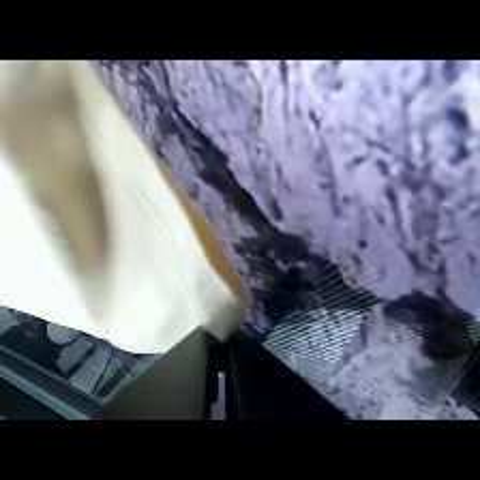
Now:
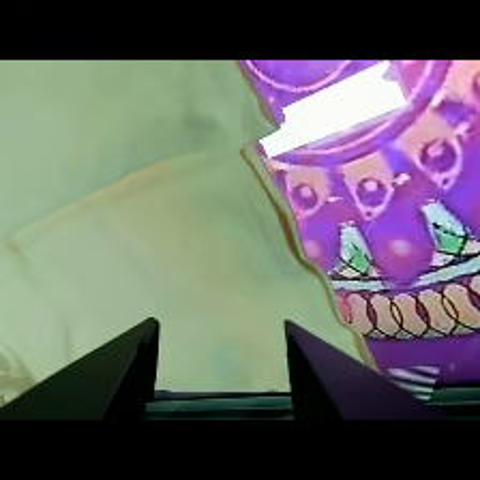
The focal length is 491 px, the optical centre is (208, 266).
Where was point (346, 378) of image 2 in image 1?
on the gripper
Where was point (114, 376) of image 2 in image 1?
on the gripper
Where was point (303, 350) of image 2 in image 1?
on the gripper
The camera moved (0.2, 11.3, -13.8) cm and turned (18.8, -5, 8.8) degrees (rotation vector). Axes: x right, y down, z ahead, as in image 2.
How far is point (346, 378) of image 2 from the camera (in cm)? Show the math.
Same point in image 1: it moves with the camera, so can't triangulate
Estimated depth ≈ 14.0 cm
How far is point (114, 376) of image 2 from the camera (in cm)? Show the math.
Same point in image 1: it moves with the camera, so can't triangulate
Estimated depth ≈ 14.0 cm
